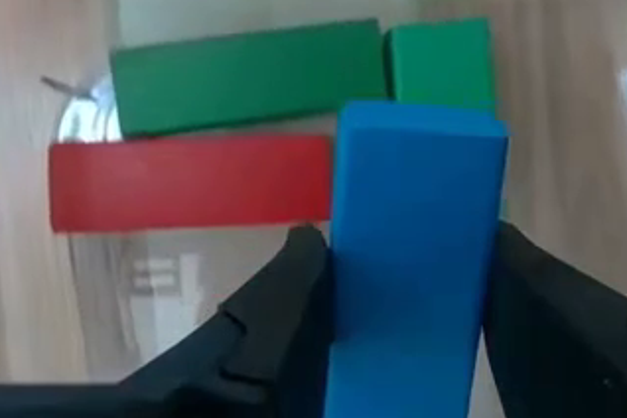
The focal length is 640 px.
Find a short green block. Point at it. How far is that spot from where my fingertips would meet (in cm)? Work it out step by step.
Where the fingertips would meet: pixel (402, 262), depth ≈ 11.0 cm
Short green block: pixel (440, 64), depth ≈ 18.3 cm
Forward = object depth − fingertip depth = 18.3 − 11.0 = 7.3 cm
Right of the fingertips ≈ 1.8 cm
Down from the fingertips ≈ -4.4 cm
Straight-line distance = √(forward² + right² + down²) = √(7.3² + 1.8² + (-4.4)²) = 8.7 cm
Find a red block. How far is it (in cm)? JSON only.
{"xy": [190, 184], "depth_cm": 17.3}
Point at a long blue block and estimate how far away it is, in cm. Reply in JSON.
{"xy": [411, 263], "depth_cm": 9.4}
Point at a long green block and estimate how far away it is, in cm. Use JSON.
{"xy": [243, 79], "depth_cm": 18.0}
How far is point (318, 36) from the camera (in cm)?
18.3
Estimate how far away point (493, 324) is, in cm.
9.5
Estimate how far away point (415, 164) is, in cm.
9.0
